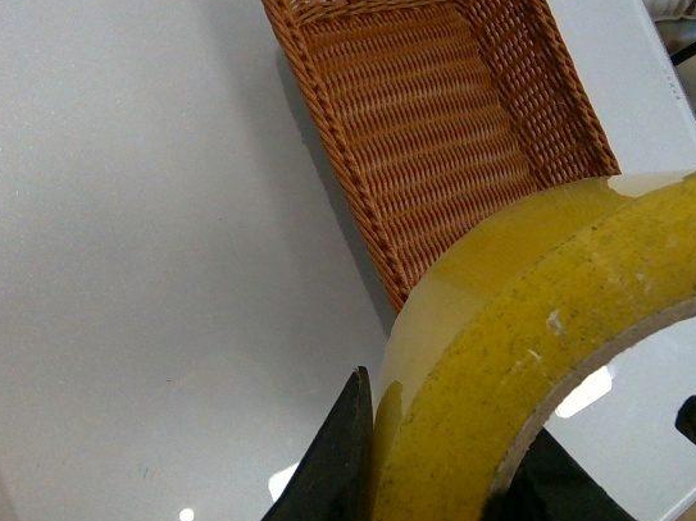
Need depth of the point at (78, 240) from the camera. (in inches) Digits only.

12.7

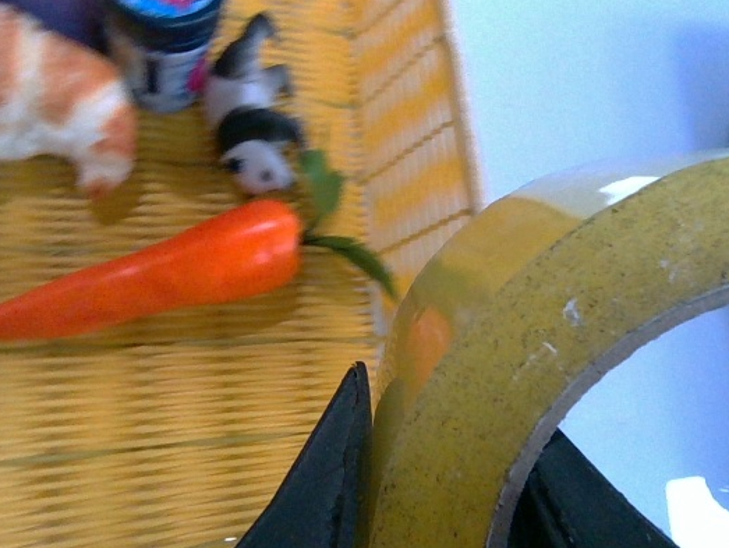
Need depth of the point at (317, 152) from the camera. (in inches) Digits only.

10.6

